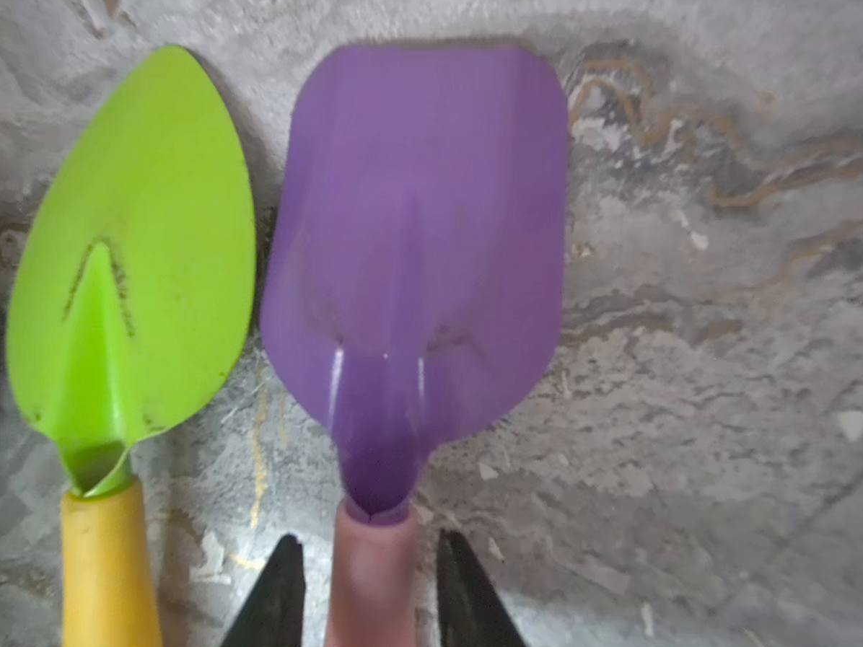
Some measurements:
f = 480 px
For alignment with the yellow handle @ (108, 603), how should the TCP move across and up or down in its own frame?
6.1 centimeters left and 2.0 centimeters down.
For alignment with the purple square-bladed shovel @ (415, 218), how should the TCP move across and up or down in its own frame?
0.7 centimeters right and 5.5 centimeters up.
Would moving the gripper 6 centimeters in its pointing direction leave it still before the purple square-bladed shovel @ (415, 218)? (Y/N)
N
